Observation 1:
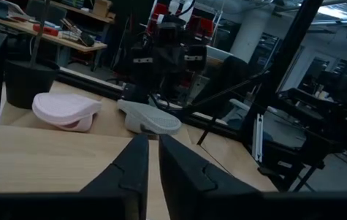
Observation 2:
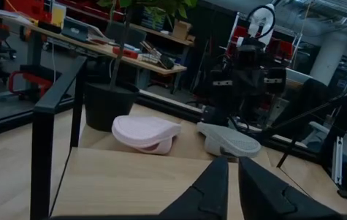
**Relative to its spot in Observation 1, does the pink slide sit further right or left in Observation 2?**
right

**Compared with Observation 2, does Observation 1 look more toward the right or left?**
right

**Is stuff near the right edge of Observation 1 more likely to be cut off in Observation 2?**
yes

